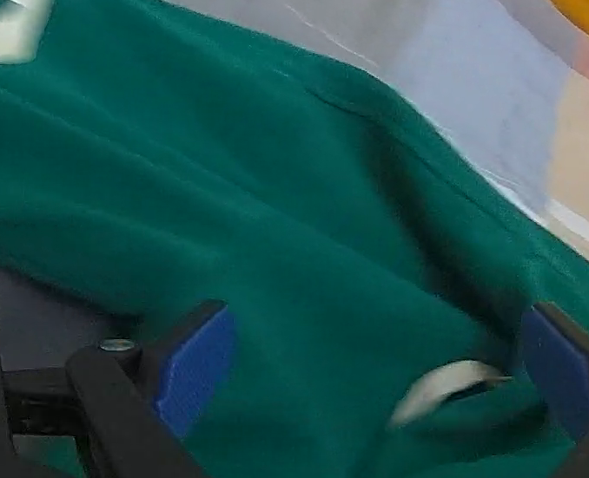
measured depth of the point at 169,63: 31 cm.
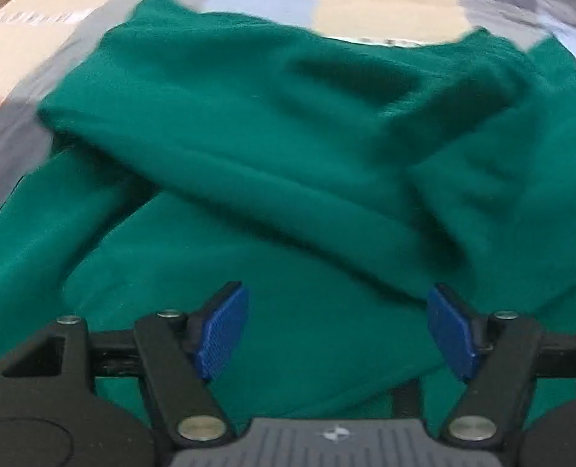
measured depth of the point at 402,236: 23 cm.
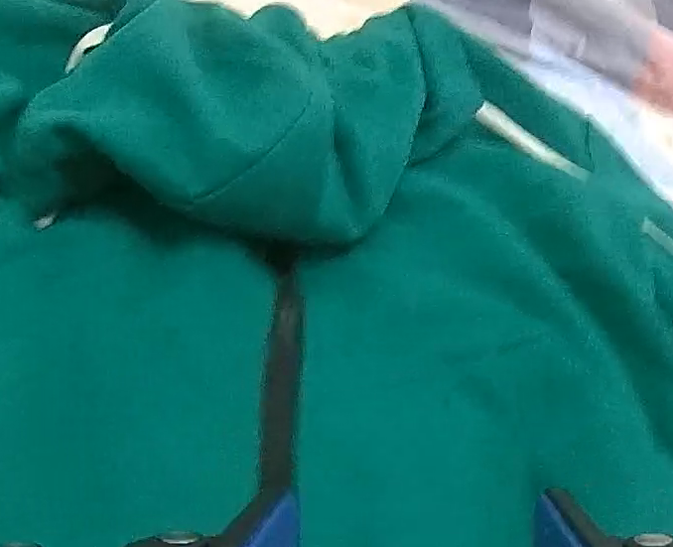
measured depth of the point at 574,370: 31 cm.
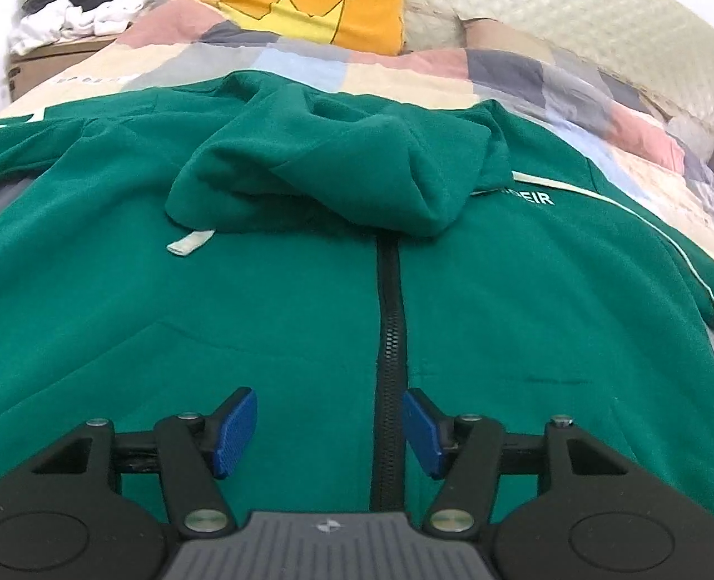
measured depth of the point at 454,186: 31 cm.
